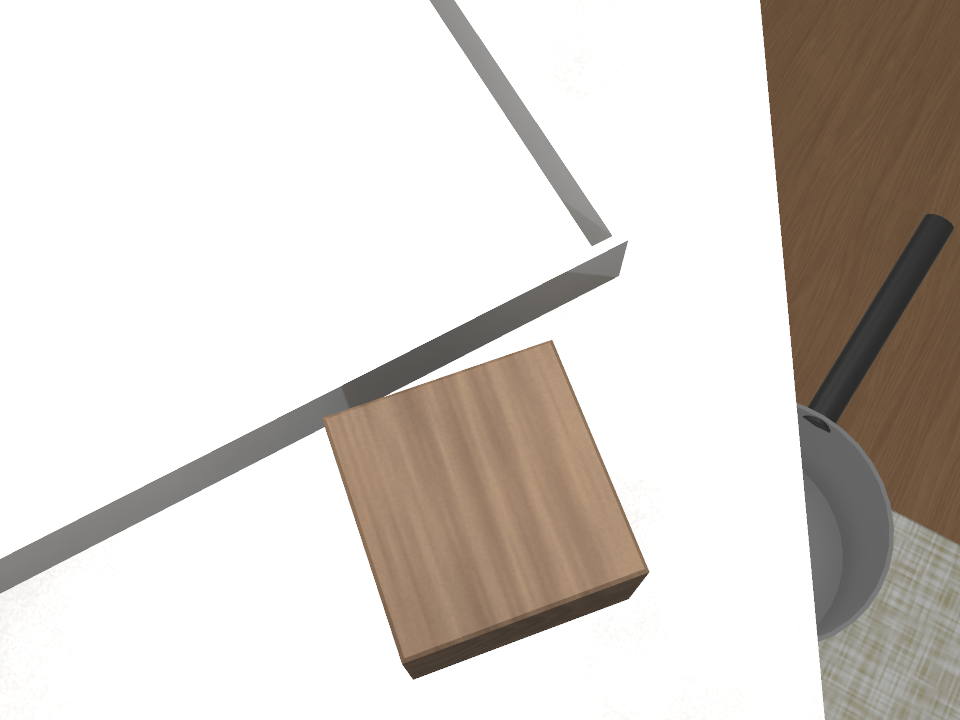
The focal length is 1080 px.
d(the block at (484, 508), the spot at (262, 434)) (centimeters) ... 6.0
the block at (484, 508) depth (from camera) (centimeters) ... 22.1
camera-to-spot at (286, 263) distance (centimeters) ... 27.8
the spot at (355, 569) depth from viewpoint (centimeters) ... 25.3
